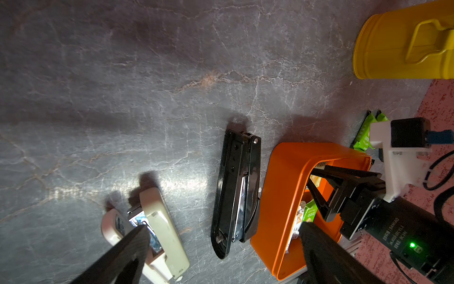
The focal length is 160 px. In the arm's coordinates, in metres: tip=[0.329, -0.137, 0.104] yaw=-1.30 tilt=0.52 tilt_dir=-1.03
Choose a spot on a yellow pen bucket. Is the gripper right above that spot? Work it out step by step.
Yellow pen bucket: at (404, 46)
Going straight down, the gripper lands at: (183, 164)
Gap right in the image ≈ 0.283 m
Gap up in the image ≈ 0.119 m
Image right, in the arm's axes = (cos(yaw), sin(yaw)) = (cos(-1.30), sin(-1.30)) = (0.267, -0.964)
Image up, in the arm's axes = (-sin(yaw), cos(yaw)) = (0.964, 0.267)
Move = gap right × image right + gap up × image up = 0.283 × (0.267, -0.964) + 0.119 × (0.964, 0.267) = (0.190, -0.241) m
Target = tip + move = (0.329, -0.137) + (0.190, -0.241) = (0.519, -0.378) m
Length of the move = √(0.190² + (-0.241)²) = 0.307 m
Lined up (within 0.02 m)? 0.307 ≥ 0.02, so no
